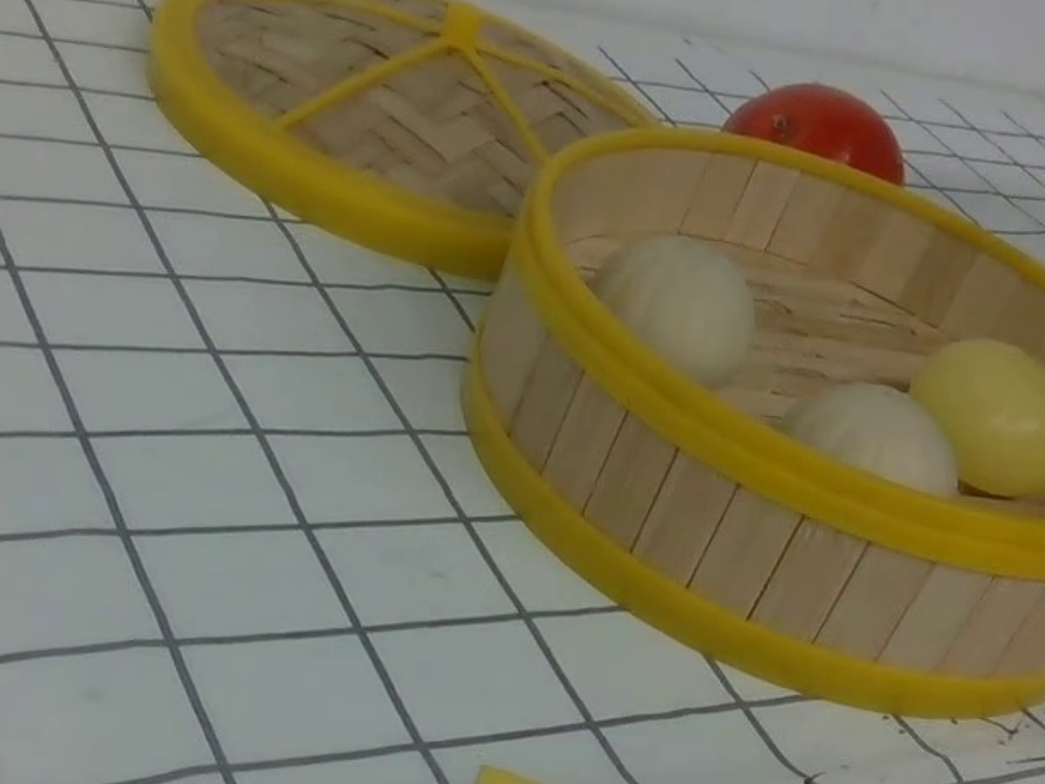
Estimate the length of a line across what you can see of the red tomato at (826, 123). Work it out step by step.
True size ≈ 5.8 cm
Opposite edges: (751, 100), (898, 146)
Apparent size = √((898 - 751)² + (146 - 100)²) = 154 px
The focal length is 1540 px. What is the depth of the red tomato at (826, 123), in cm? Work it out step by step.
Depth = focal length × true size / apparent size = 1540 × 5.8 / 154 = 58.0 cm
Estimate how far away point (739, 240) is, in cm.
54.9
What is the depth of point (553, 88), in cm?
61.8
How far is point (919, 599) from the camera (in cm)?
40.2
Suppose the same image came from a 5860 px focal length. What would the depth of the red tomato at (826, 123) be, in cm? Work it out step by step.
Depth = focal length × true size / apparent size = 5860 × 5.8 / 154 = 220.7 cm
